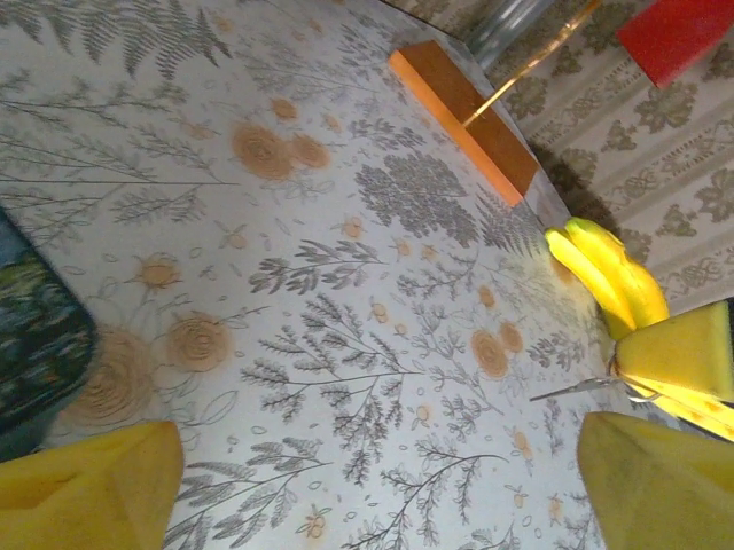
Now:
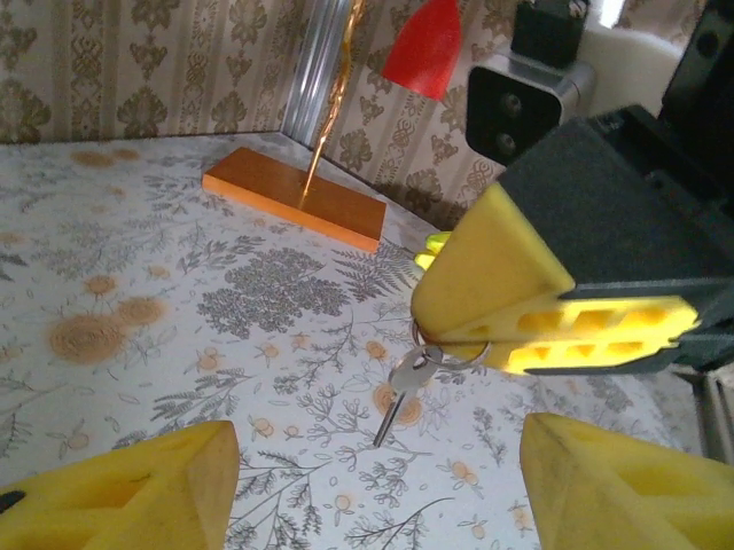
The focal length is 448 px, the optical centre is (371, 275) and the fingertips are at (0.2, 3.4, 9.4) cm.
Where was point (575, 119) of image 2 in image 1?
out of view
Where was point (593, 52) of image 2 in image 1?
out of view
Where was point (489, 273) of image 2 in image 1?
out of view
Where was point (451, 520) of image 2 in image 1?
[500, 479]
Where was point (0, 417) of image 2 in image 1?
[185, 187]
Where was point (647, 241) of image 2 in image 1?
out of view
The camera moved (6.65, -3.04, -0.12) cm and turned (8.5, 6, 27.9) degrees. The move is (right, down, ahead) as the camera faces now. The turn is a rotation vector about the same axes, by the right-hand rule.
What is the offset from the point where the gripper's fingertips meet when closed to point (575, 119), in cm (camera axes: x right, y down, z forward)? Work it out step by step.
Match in image 1: out of view, so can't triangulate
Depth ≈ 11.7 cm
Right of the camera = (x - centre x) × depth / focal length = (575 - 371) × 11.7 / 448 = 5.3 cm
Down from the camera = (y - centre y) × depth / focal length = (119 - 275) × 11.7 / 448 = -4.1 cm
Offset = (right, down, depth) - fingertips = (5.3, -4.1, 11.7) - (0.2, 3.4, 9.4) = (5.1, -7.5, 2.3) cm
Between the fingers? no
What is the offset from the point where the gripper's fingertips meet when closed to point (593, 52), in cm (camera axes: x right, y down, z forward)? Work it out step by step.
Match in image 1: out of view, so can't triangulate
Depth ≈ 15.3 cm
Right of the camera = (x - centre x) × depth / focal length = (593 - 371) × 15.3 / 448 = 7.6 cm
Down from the camera = (y - centre y) × depth / focal length = (52 - 275) × 15.3 / 448 = -7.6 cm
Offset = (right, down, depth) - fingertips = (7.6, -7.6, 15.3) - (0.2, 3.4, 9.4) = (7.4, -11.0, 5.9) cm
Between the fingers? no
